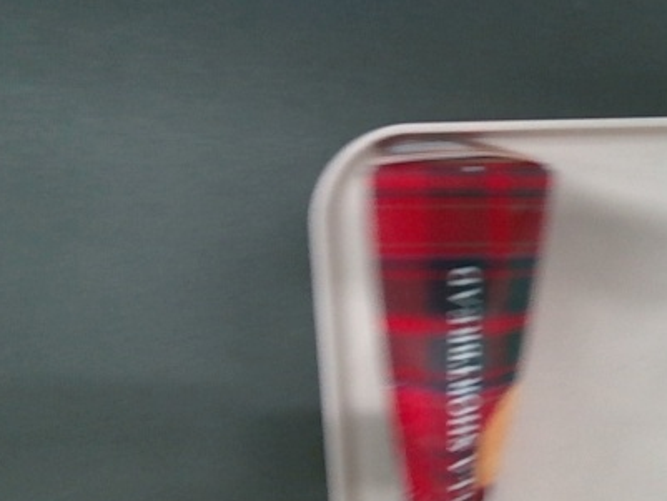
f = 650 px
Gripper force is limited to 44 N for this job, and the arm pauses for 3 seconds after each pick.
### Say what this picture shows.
A blurry red plaid package with the word "SHORTBREAD" on it lies in the corner of a pale tray.

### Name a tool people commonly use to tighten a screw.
A screwdriver

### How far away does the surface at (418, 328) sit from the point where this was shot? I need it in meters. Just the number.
0.133

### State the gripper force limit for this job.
The gripper force is limited to 44 N.

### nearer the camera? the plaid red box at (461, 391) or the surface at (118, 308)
plaid red box at (461, 391)

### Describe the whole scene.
A red tartan package with white lettering sits near the rounded corner of an off-white tray, and part of an orange-yellow shape shows along its right side. The area around the tray is a plain dark grey-green. The image is blurry, and the tray and package run out of the frame.

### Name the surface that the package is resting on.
A pale, off-white tray

